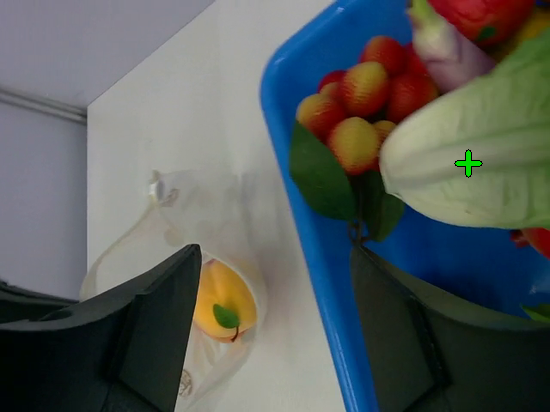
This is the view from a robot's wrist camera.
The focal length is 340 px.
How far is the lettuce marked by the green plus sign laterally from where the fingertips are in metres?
0.109 m to the right.
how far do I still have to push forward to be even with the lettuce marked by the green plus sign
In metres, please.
0.060 m.
